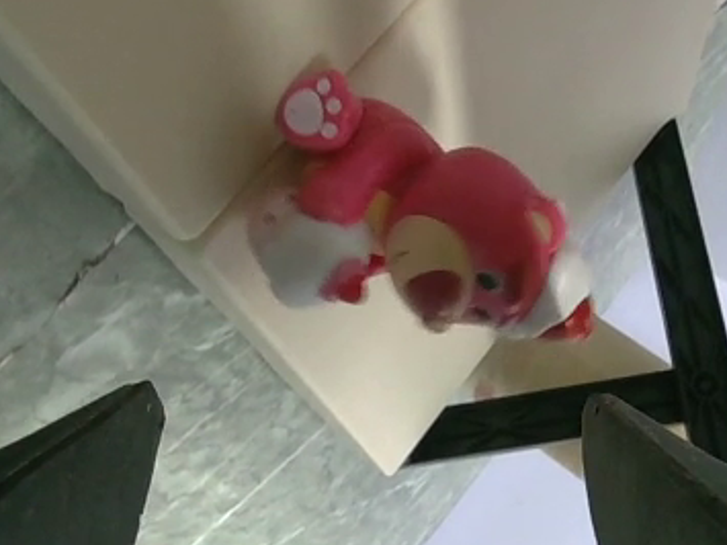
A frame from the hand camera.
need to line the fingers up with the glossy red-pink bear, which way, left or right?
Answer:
right
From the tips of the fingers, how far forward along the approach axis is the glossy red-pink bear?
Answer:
18 mm along the approach axis.
